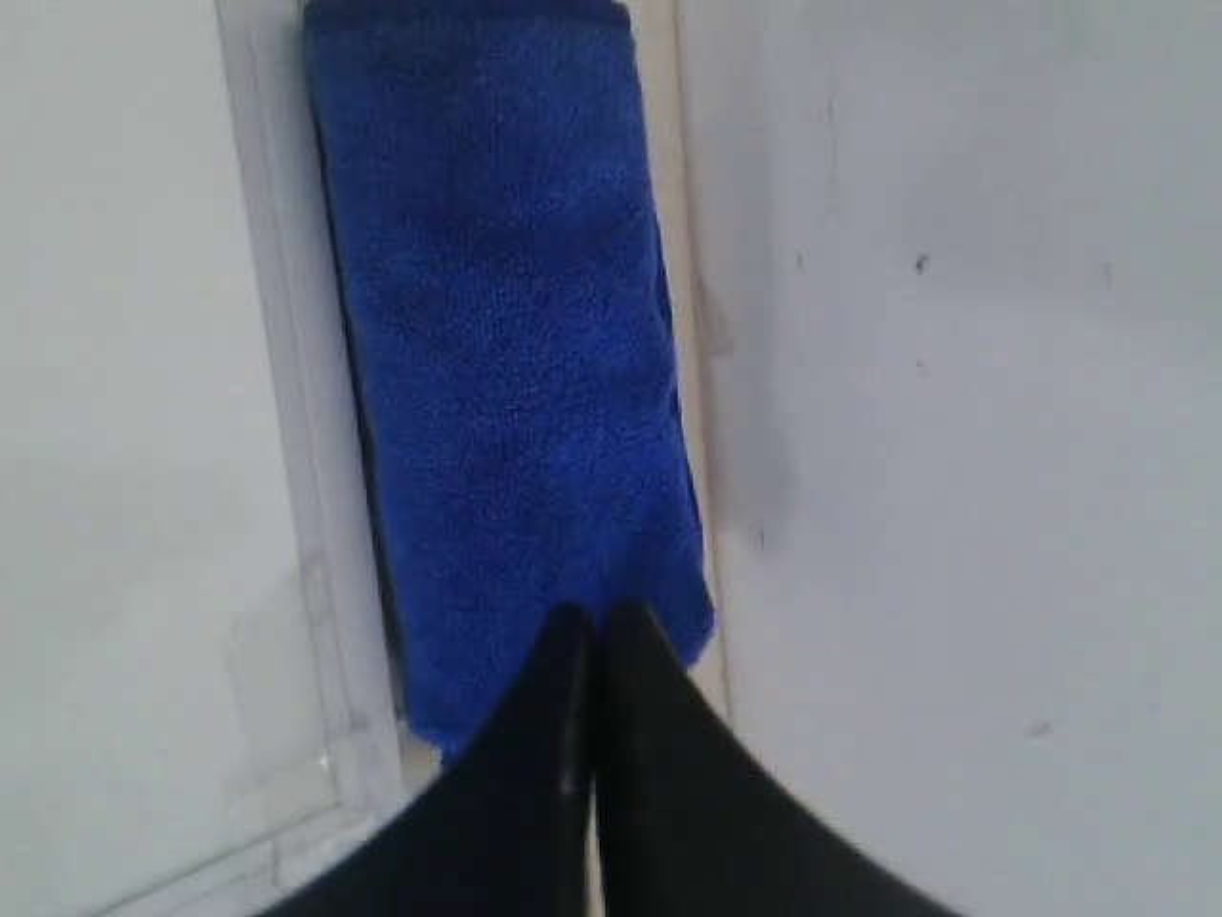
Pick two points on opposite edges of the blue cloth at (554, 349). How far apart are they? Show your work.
Actual size ≈ 6.6 cm
Opposite edges: (359, 380), (671, 332)
Size in pixels = √((671 − 359)² + (380 − 332)²) = 316 px
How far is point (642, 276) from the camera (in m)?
0.193
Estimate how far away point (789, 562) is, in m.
0.236
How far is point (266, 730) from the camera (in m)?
0.181
